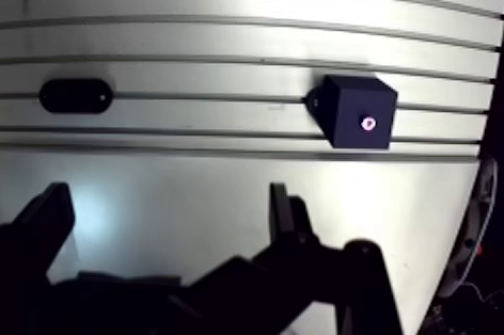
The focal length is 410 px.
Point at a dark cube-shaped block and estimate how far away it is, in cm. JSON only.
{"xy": [356, 100], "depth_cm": 46.2}
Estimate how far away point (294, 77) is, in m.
0.520
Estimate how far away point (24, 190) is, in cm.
55.1
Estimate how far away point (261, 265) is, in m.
0.108
